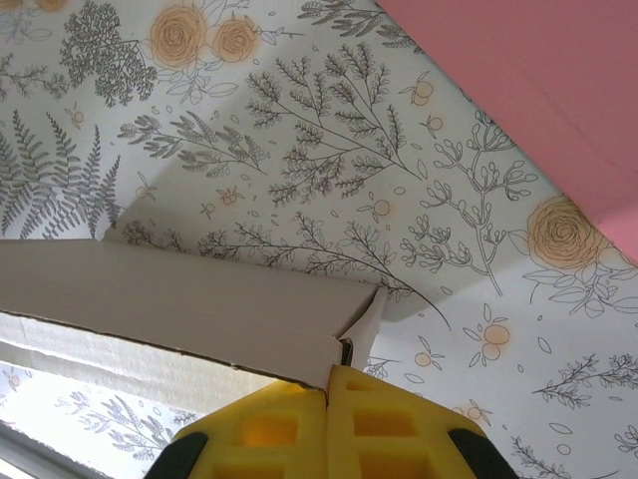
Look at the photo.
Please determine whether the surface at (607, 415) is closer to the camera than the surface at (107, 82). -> yes
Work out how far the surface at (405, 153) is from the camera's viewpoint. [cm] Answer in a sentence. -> The camera's distance to the surface at (405, 153) comes out to 22.0 centimeters.
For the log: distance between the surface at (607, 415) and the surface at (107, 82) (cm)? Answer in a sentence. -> As the crow flies, the surface at (607, 415) to the surface at (107, 82) is 36.3 centimeters.
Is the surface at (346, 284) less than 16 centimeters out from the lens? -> no
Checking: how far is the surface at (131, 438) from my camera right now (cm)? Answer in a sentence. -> The z-distance from the camera to the surface at (131, 438) is 27.1 centimeters.
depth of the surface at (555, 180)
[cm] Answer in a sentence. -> From the viewpoint of this photo, the surface at (555, 180) is 19.4 centimeters away.
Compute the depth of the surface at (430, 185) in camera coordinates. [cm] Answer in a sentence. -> The surface at (430, 185) appears at a camera distance of 21.8 centimeters.
